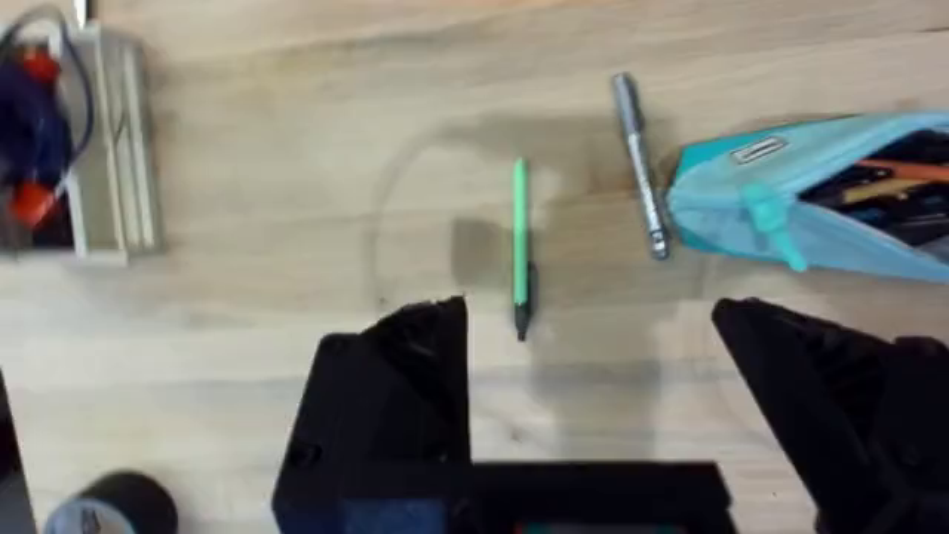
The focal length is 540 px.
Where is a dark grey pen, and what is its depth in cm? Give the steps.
Location: (625, 86)
Edges: (621, 75), (665, 258)
Apparent size = √((665 − 621)² + (258 − 75)²) = 188 px
Real size ≈ 13.9 cm
Distance = focal length × real size ÷ apparent size = 540 × 13.9 ÷ 188 = 39.9 cm
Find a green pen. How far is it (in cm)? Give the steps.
Location: (522, 202)
Edges: (524, 159), (524, 340)
Apparent size = 340 − 159 = 181 px
Real size ≈ 14.3 cm
Distance = focal length × real size ÷ apparent size = 540 × 14.3 ÷ 181 = 42.7 cm
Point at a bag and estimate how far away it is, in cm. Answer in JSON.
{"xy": [756, 192], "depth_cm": 31.2}
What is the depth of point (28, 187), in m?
0.427
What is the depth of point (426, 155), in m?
0.429
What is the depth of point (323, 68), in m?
0.428
